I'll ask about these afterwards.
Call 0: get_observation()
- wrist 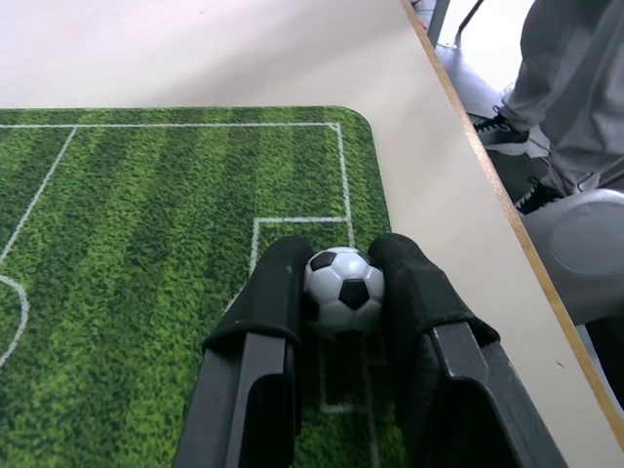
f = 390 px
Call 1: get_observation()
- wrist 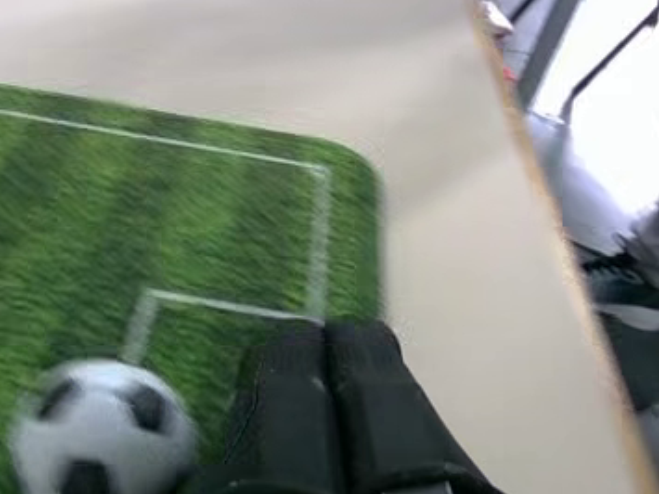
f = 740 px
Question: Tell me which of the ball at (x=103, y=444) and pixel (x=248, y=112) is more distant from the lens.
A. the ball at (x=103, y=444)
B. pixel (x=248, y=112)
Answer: B

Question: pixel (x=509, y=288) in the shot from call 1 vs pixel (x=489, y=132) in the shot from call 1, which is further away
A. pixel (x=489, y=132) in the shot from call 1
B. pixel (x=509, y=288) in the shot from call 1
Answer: A

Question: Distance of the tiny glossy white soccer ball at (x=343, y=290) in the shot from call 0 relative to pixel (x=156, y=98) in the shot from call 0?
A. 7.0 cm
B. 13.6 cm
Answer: B

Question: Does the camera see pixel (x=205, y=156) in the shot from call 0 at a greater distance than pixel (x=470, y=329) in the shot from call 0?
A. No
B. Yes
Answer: B

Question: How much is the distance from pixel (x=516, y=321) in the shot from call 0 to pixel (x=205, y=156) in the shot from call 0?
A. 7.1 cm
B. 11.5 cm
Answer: B

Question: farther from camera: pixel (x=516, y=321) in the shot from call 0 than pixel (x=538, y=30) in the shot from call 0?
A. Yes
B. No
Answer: B

